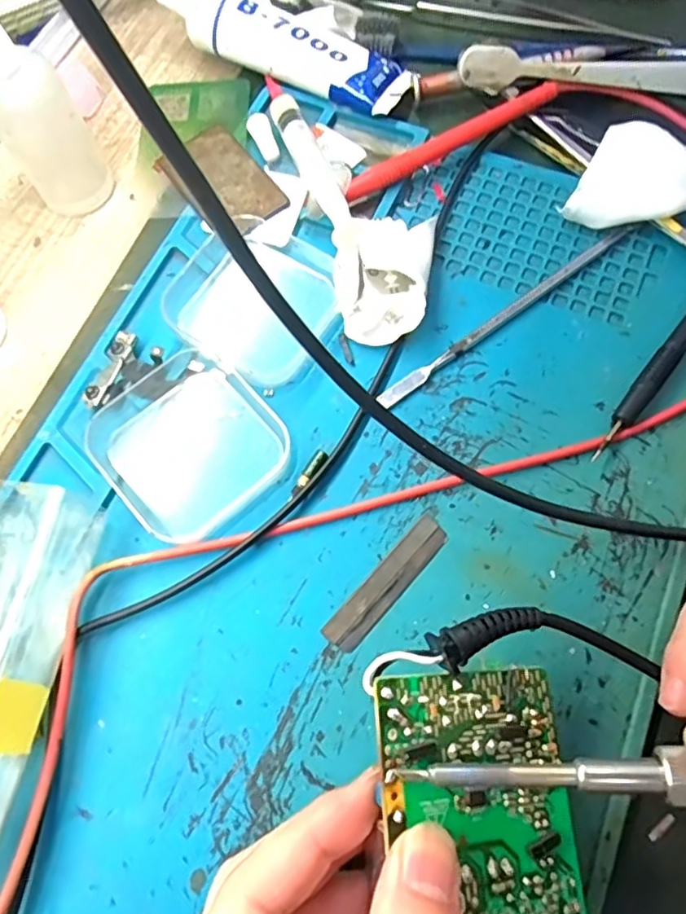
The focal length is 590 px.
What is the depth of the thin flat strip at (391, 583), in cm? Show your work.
Endpoints: (438, 524), (331, 645)
Real size ≈ 5.9 cm
Size in pixels = √((438 - 331)² + (645 - 524)²) = 162 px
Distance = focal length · real size / size in pixels = 590 · 5.9 / 162 = 21.5 cm
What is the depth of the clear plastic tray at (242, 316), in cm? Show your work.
Endpoints: (196, 251), (323, 339)
Real size ≈ 6.7 cm
Size in pixels = √((323 - 196)² + (339 - 251)²) = 155 px
Distance = focal length · real size / size in pixels = 590 · 6.7 / 155 = 25.5 cm
